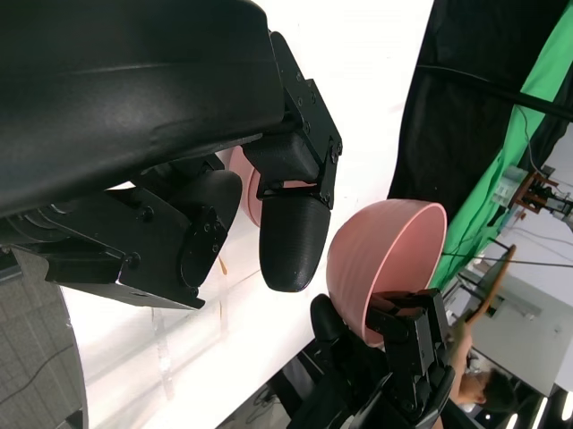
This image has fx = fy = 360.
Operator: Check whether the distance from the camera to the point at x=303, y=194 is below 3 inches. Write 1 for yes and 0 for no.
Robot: 0
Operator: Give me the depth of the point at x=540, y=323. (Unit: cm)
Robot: I'd say 143.5 centimetres.
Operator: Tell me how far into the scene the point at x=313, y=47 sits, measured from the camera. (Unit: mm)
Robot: 358 millimetres from the camera.
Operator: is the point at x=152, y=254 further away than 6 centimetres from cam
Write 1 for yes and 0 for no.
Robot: 1
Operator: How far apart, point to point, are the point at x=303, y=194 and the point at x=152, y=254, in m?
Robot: approx 0.059 metres
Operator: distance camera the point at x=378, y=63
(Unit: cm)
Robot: 45.7 centimetres from the camera.
